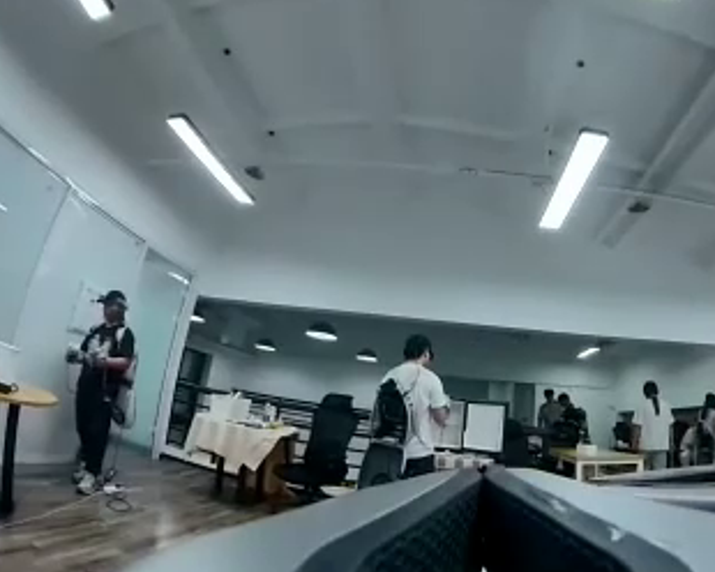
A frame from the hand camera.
From the camera, how far is the point at (483, 349), in metres? Number only.
5.30
From the camera, how far is the point at (245, 268), in metres? Number only.
4.88
What's the range from the camera to the point at (227, 65), in metres? Number only.
3.17
Does the point at (464, 310) appear closer to the camera than the point at (630, 98) in this picture? Yes or no?
no
